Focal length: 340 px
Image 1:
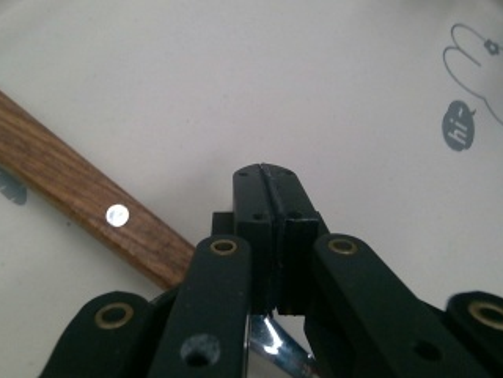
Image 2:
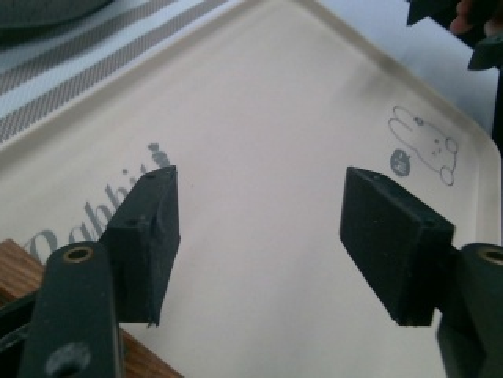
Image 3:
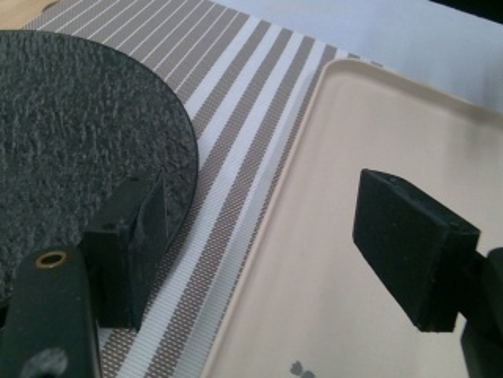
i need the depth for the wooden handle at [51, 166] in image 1 9.0 cm or so.
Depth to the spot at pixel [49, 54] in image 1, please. Its depth is about 11.1 cm.
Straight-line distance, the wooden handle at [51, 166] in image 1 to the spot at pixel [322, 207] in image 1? About 9.2 cm apart.
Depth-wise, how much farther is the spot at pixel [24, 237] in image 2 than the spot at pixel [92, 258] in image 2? 6.9 cm more distance.
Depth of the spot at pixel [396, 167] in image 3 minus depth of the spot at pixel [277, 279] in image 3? 6.9 cm farther.
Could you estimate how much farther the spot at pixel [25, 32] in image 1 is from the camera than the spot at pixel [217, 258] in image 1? The gap is 4.2 cm.
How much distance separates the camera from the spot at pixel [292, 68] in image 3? 30.0 cm, roughly.
